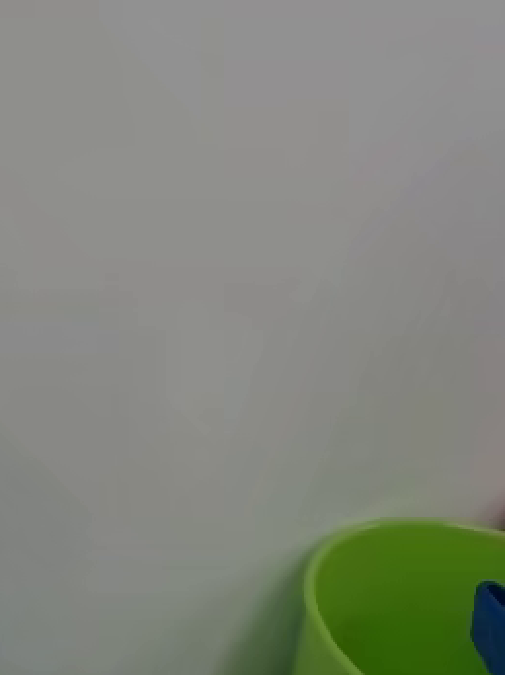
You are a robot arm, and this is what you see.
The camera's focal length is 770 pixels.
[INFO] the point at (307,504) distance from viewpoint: 35 centimeters
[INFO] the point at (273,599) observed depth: 36 centimeters
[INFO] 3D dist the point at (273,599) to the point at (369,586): 6 centimeters
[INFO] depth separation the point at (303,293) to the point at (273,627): 6 centimeters
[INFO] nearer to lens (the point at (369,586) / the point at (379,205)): the point at (379,205)
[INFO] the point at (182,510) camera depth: 31 centimeters
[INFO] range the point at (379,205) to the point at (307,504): 14 centimeters
